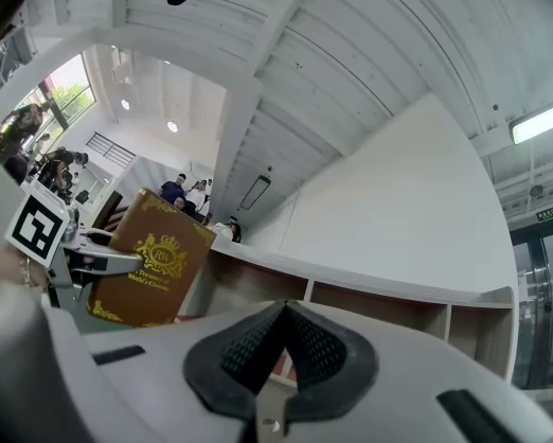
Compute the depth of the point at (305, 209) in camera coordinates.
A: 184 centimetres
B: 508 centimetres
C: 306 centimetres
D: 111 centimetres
A: 184 centimetres

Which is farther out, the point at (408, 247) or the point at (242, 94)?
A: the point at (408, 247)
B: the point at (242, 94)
B: the point at (242, 94)

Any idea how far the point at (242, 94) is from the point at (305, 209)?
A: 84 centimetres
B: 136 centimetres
B: 136 centimetres

